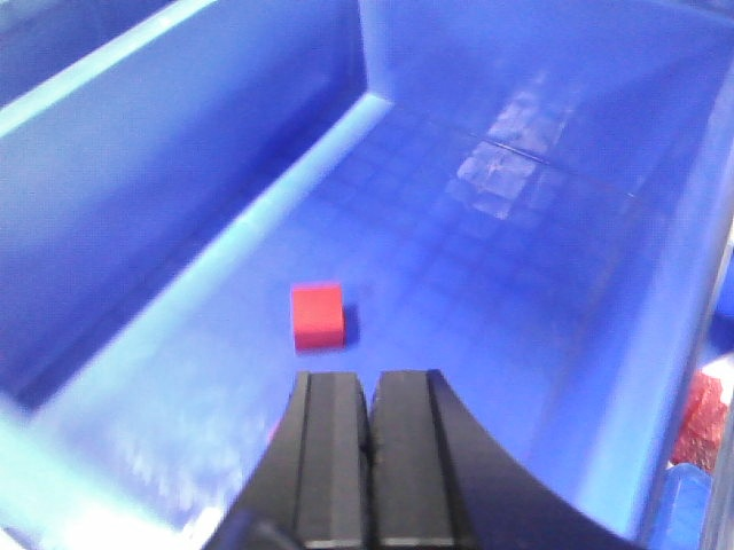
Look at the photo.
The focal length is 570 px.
Question: Depth of the red cube at column 317, row 316 from the viewer, in cm? Digits only.
Answer: 39.7

Question: open gripper how much for the red cube at column 317, row 316, in cm? Digits only.
Answer: 3.8

Question: The blue crate at column 493, row 298 and the red cube at column 317, row 316: distance, in cm? Digits only.
Answer: 14.4

